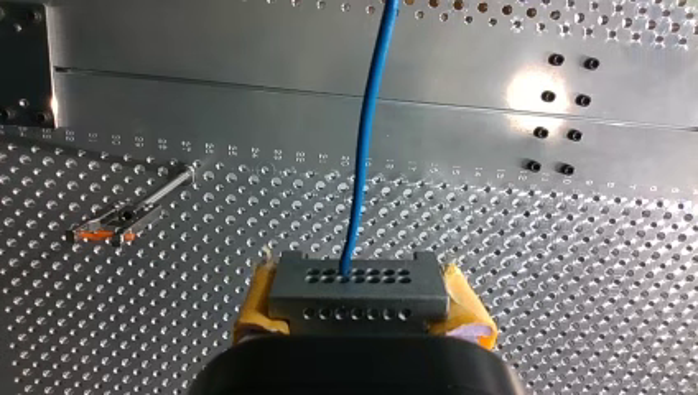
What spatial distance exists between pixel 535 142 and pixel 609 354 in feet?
0.779

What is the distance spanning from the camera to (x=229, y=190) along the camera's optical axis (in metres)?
0.447

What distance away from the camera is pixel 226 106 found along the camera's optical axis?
42.4 centimetres

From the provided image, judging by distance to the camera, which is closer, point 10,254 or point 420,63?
point 420,63

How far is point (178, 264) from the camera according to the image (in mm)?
469

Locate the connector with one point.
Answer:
[358, 290]

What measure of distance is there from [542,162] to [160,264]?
36.2 centimetres

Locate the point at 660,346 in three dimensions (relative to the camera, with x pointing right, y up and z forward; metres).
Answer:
(0.312, -0.136, 0.500)

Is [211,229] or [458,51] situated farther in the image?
[211,229]

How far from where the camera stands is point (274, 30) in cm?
40.6

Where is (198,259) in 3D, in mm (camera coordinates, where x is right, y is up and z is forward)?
(-144, -45, 467)

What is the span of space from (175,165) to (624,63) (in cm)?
39.4

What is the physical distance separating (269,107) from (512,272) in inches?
10.80

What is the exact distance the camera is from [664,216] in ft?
1.503

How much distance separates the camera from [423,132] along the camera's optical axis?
1.418 ft

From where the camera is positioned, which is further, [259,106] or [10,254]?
[10,254]

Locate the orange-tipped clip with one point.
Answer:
(116, 224)

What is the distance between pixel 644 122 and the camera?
0.431m

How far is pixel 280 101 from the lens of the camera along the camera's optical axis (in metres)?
0.423
